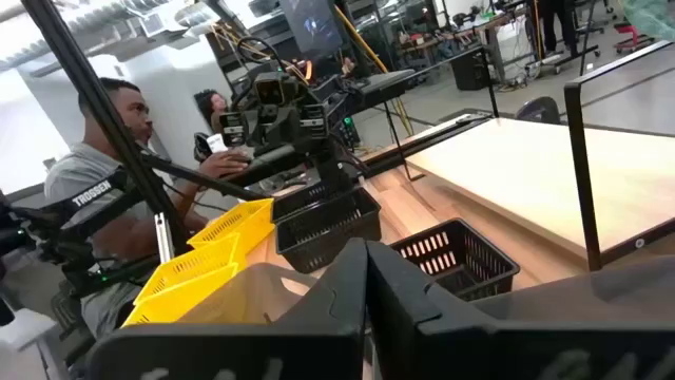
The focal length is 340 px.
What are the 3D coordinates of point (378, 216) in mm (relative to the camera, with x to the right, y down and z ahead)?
(61, 35, 485)

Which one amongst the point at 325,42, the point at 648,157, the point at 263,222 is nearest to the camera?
the point at 648,157

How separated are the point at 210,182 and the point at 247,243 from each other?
0.626ft

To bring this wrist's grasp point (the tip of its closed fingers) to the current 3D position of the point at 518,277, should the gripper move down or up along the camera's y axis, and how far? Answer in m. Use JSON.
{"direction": "down", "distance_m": 0.064}

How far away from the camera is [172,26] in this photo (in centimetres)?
410.7

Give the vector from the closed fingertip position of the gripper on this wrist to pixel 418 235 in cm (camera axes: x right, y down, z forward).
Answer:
(8.0, 2.9, 26.1)

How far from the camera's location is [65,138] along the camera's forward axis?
13.625 feet

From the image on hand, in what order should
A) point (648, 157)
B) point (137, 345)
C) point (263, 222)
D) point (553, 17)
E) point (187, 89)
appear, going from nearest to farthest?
point (137, 345), point (648, 157), point (263, 222), point (553, 17), point (187, 89)

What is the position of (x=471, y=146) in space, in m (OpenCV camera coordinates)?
(0.237, -0.079, 0.587)

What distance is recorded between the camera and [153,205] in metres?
0.719

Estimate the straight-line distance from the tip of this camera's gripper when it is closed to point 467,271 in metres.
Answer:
0.290

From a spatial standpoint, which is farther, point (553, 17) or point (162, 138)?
point (162, 138)

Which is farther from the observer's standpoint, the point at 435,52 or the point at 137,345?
the point at 435,52

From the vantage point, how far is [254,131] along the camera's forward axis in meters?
0.550

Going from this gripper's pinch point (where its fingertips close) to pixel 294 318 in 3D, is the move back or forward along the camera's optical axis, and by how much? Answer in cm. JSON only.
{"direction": "back", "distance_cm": 4.9}

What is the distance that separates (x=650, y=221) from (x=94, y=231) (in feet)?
3.024

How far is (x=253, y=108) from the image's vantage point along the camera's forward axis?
58.6cm

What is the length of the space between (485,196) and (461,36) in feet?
12.528

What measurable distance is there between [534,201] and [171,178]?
0.727 meters

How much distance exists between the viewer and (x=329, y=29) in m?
1.088

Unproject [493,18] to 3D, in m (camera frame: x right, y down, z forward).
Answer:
(1.607, -1.764, 3.434)

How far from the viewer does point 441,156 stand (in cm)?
59.4

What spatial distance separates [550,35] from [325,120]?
392.1 centimetres

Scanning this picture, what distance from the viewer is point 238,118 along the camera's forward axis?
583mm

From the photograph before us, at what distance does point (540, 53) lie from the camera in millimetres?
3429

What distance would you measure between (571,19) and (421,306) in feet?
14.446

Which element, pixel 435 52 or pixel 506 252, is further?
pixel 435 52
